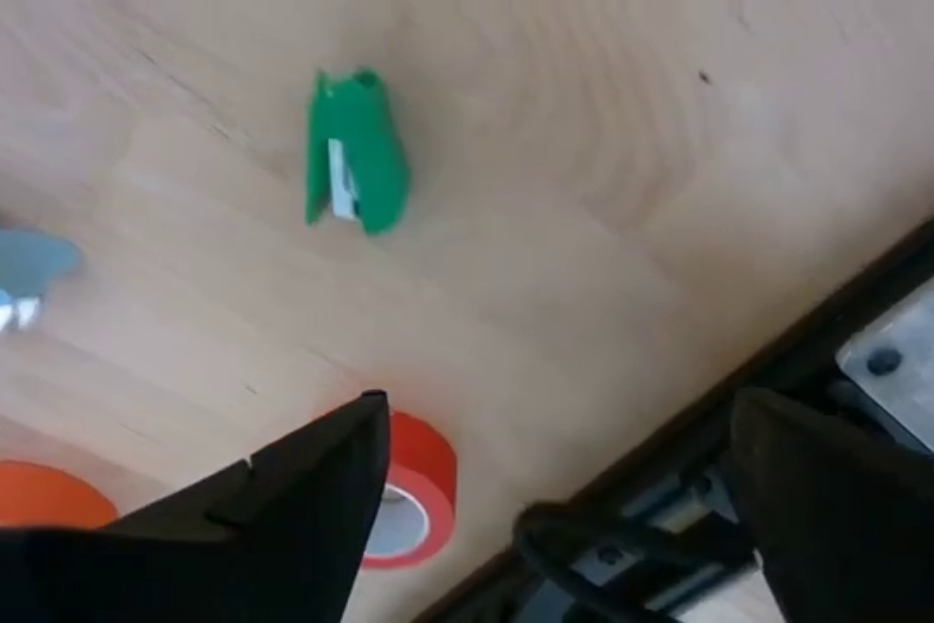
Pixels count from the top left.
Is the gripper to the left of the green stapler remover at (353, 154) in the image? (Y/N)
N

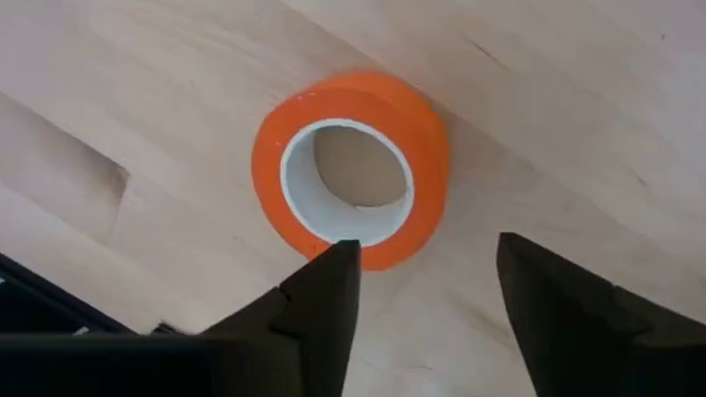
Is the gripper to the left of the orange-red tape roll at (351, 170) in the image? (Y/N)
N

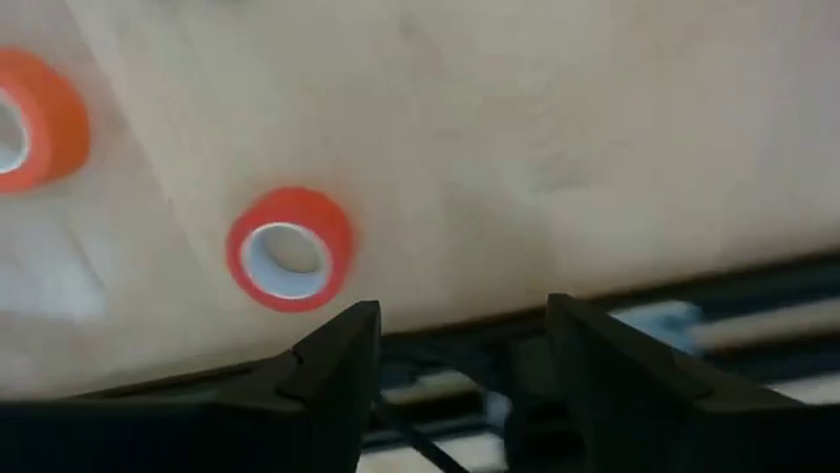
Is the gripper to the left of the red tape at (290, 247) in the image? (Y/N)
N

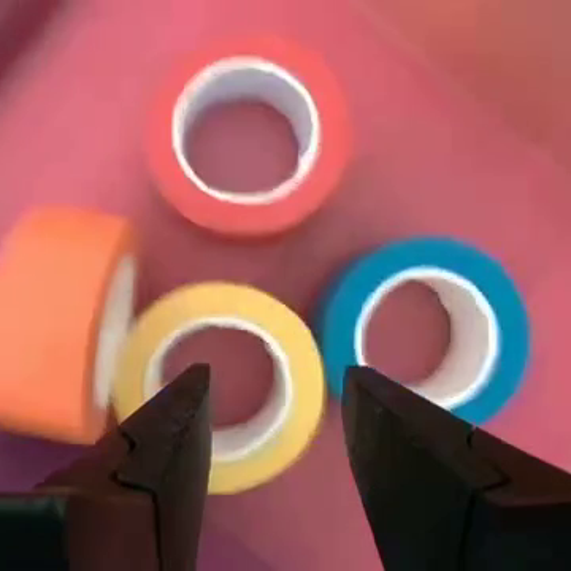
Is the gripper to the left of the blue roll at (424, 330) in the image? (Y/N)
Y

